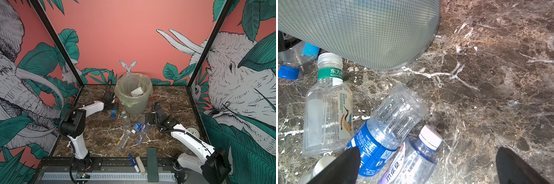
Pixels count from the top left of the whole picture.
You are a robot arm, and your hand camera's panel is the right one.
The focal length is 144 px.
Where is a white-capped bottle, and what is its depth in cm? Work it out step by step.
Location: (414, 165)
Endpoints: (394, 158), (428, 179)
Span in pixels = √((428 − 394)² + (179 − 158)²) = 40 px
Real span ≈ 5.0 cm
Distance from the camera = focal length × real span / span in pixels = 144 × 5.0 / 40 = 18.0 cm
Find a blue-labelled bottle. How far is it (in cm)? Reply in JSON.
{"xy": [374, 141], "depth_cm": 19.1}
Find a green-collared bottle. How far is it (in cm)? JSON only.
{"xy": [326, 114], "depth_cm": 22.3}
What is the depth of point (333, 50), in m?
0.179
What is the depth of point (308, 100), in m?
0.235
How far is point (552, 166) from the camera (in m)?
0.195
